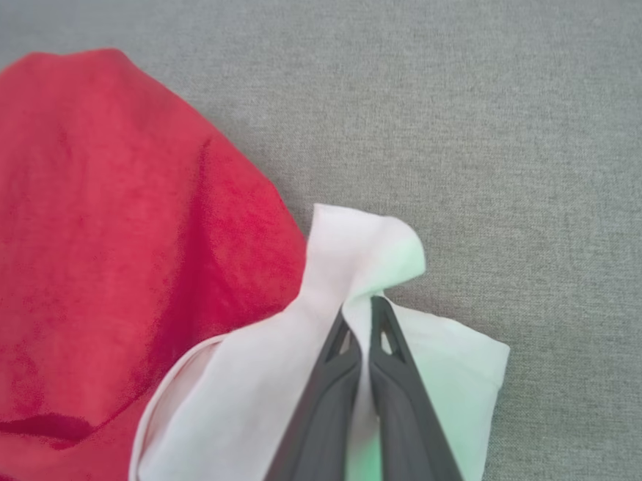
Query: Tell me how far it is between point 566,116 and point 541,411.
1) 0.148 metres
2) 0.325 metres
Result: 1) 0.148 metres
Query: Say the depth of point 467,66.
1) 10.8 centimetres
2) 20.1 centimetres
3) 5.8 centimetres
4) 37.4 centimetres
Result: 2) 20.1 centimetres
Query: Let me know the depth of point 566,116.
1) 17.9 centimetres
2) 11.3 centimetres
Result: 1) 17.9 centimetres
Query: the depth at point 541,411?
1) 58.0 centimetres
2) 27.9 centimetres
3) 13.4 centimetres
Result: 3) 13.4 centimetres
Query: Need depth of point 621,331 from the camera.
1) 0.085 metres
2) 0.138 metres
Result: 2) 0.138 metres
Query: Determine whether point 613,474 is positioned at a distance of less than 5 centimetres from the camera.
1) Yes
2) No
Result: 2) No
